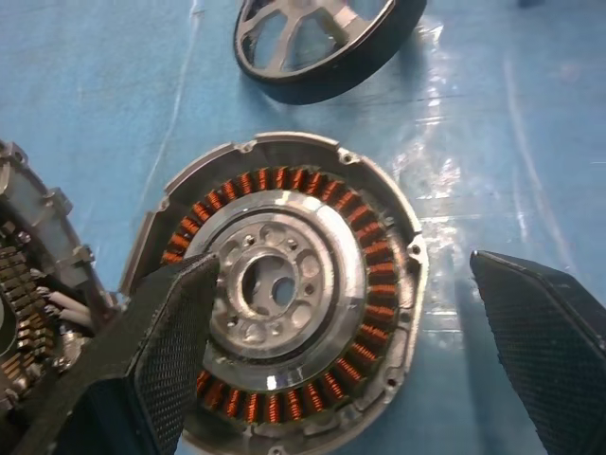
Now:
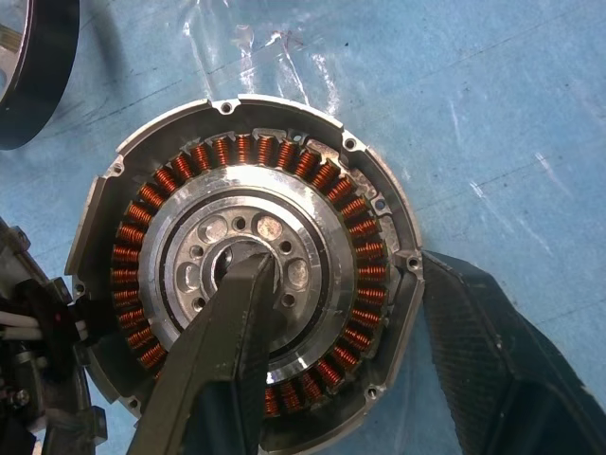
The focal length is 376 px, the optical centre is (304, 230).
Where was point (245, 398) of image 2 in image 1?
on the gripper
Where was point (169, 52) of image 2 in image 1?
[474, 74]
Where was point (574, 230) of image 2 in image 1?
out of view
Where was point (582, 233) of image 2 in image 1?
out of view
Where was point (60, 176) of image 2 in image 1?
hidden
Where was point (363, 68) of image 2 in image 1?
out of view
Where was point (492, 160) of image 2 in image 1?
out of view
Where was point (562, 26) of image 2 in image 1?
out of view
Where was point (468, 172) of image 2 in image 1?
out of view
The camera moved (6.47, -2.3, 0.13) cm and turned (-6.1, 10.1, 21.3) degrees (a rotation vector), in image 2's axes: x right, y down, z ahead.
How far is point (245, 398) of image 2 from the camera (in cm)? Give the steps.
In image 1: it moves with the camera, so can't triangulate
Estimated depth ≈ 6.5 cm
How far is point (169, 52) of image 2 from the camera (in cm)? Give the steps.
In image 1: (474, 74)
Lens distortion: small
Corrected for the turn = (474, 74) rotated by (6.1, -10.1, -21.3) degrees = (334, -6)
Parallax in x = 334 − 169 = 165 px
Pixels from centre = 334 − 304 = 30 px
Depth = (focal length × move right − pixels from centre × move ahead) ÷ parallax = (376 × 6.47 − 30 × 0.13) ÷ 165 = (2432.72 − 3.9) ÷ 165 = 2428.82 ÷ 165 = 14.7 cm
